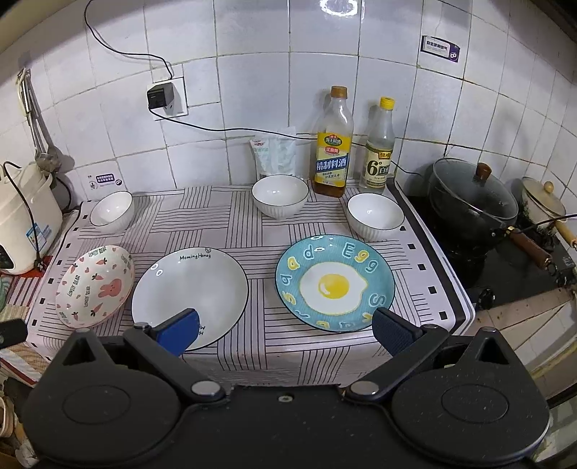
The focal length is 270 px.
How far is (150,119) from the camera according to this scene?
524mm

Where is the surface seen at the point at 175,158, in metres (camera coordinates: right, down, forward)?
(-0.277, -0.232, 0.612)

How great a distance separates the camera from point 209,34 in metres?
0.405

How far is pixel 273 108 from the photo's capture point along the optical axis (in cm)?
55.0

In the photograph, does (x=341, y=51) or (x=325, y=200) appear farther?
(x=325, y=200)

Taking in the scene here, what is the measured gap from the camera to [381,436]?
0.136 ft

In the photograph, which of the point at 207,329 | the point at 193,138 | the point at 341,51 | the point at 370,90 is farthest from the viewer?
the point at 193,138

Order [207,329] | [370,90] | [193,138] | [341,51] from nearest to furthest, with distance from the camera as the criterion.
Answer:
[207,329] < [341,51] < [370,90] < [193,138]

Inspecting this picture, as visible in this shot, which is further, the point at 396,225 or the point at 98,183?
the point at 98,183

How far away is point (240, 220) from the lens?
58.1cm

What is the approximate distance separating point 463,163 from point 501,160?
290mm

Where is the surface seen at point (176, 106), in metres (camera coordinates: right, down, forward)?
(-0.244, -0.327, 0.510)

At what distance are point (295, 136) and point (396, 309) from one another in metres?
0.428

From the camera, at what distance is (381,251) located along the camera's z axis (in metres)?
0.519

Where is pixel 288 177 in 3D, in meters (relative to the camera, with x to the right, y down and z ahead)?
(0.008, -0.167, 0.596)

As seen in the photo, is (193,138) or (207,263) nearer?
(207,263)

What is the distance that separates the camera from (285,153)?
59.1 centimetres

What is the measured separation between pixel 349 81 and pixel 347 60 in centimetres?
5.4

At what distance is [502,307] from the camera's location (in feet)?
1.859

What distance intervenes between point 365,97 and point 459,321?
0.528 m

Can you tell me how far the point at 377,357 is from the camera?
1.399ft

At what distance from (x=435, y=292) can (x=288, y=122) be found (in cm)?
48.6

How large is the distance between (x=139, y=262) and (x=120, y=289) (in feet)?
0.249
